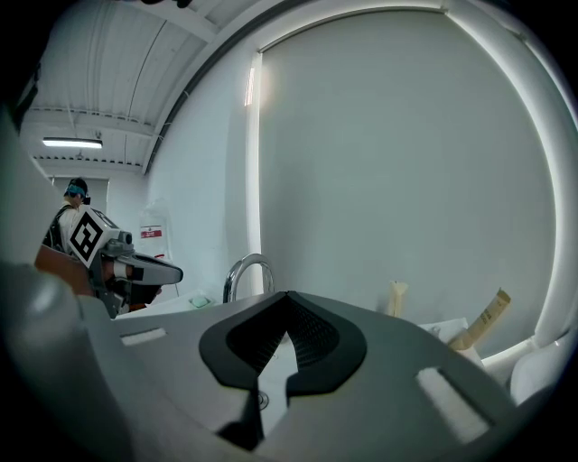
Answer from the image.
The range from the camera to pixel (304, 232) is 508 mm.
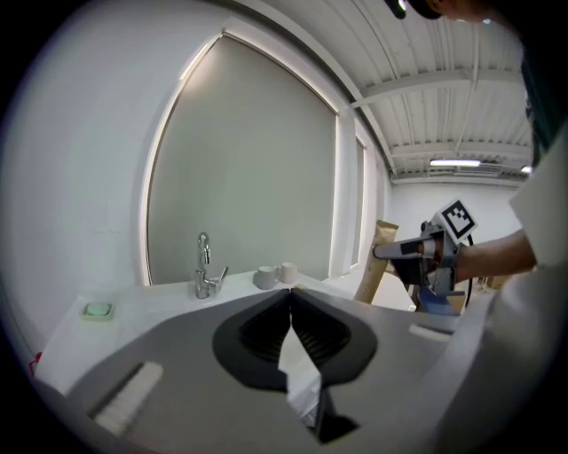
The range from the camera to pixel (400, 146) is 2161 mm.
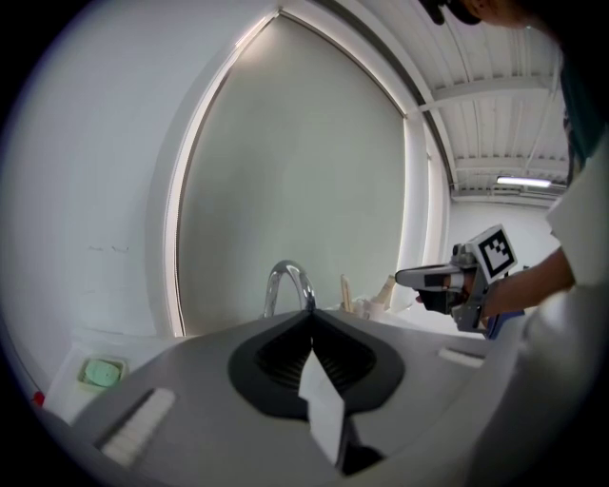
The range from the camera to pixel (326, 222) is 622 mm.
